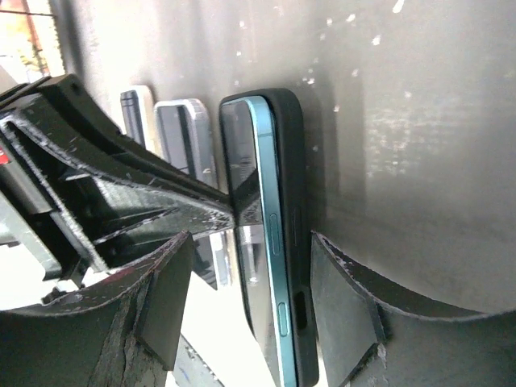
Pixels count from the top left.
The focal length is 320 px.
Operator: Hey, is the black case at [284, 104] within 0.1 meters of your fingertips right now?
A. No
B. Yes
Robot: B
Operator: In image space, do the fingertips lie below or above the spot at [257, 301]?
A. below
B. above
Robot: B
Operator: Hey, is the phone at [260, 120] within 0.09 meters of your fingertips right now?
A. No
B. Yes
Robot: B
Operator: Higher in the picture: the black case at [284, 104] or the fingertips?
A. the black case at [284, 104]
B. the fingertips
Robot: A
